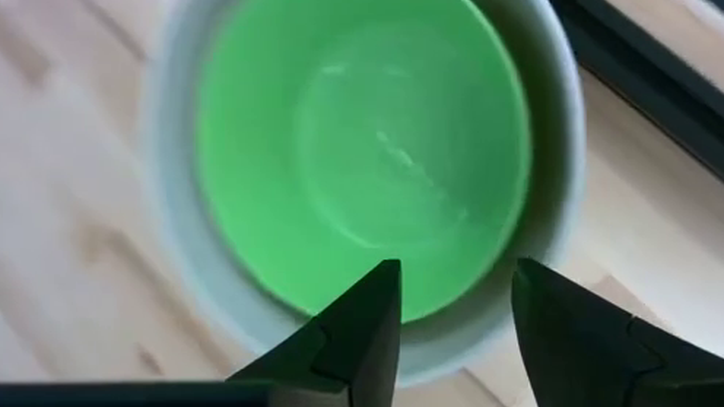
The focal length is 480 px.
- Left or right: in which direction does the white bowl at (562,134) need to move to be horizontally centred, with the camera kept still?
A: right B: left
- B
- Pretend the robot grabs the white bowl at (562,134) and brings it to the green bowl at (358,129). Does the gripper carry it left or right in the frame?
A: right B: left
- B
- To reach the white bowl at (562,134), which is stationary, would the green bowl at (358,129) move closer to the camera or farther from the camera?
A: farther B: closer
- B
